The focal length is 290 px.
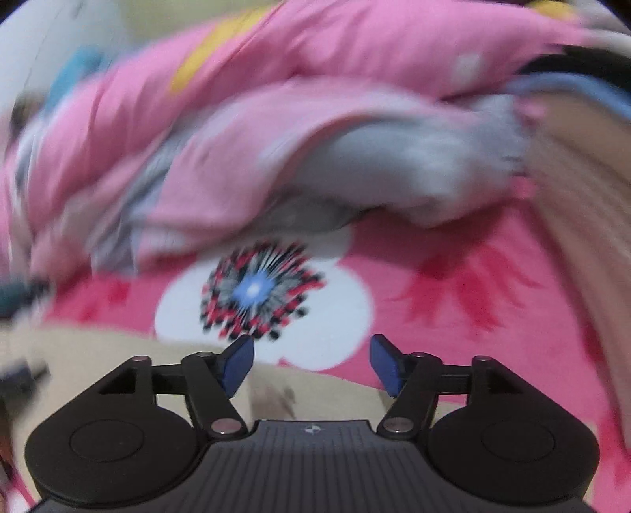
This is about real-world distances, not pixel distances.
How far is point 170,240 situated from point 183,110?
0.160 meters

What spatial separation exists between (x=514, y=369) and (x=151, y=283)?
411 mm

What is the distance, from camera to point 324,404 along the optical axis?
0.188 metres

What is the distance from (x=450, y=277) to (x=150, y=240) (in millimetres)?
339

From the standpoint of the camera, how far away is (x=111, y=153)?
0.301m

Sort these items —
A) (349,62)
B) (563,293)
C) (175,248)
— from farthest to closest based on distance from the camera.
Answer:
(175,248) > (349,62) > (563,293)

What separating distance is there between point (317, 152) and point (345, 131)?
0.029m

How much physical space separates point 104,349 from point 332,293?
272mm

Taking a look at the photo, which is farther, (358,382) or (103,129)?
(103,129)

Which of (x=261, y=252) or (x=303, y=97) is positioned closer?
(x=303, y=97)

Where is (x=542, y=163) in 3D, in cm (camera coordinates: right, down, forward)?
(20.5, -9.5, 19.2)

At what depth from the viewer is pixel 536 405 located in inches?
2.12

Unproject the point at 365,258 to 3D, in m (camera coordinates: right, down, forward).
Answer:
(0.052, -0.011, 0.289)

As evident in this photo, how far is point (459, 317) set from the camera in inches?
8.72

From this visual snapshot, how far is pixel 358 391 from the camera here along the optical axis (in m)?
0.190

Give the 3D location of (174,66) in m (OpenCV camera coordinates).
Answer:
(-0.166, -0.243, 0.261)

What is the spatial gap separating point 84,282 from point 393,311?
483mm

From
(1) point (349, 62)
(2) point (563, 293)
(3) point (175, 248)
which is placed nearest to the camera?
(2) point (563, 293)

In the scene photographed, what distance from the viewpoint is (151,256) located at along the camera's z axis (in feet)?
1.137

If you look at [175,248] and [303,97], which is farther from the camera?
[175,248]

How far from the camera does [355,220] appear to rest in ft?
1.069

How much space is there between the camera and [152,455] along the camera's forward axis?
0.141ft

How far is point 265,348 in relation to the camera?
245 millimetres
